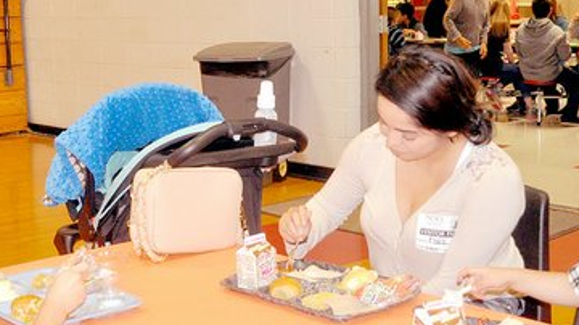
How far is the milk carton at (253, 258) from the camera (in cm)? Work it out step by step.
Edges: (256, 233), (256, 291)
True size ≈ 12.1 cm
Size in pixels = 291 - 233 = 58 px
Focal length ≈ 1030 px
Distance = focal length · true size / size in pixels = 1030 · 12.1 / 58 = 214.9 cm
